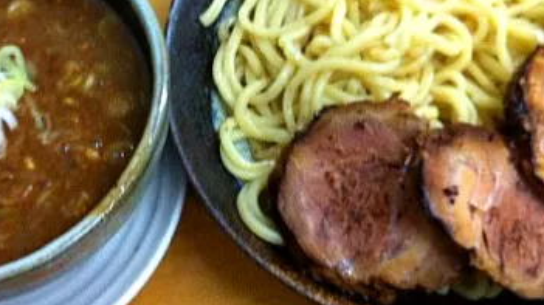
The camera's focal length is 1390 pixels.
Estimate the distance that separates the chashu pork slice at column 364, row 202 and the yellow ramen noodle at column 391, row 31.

Straight line: 10.7cm.

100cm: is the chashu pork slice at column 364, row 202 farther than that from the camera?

No

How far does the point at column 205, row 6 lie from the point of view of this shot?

68.6cm or so.

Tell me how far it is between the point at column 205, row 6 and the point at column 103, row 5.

approx 8.5cm

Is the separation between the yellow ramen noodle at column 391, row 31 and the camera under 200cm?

Yes

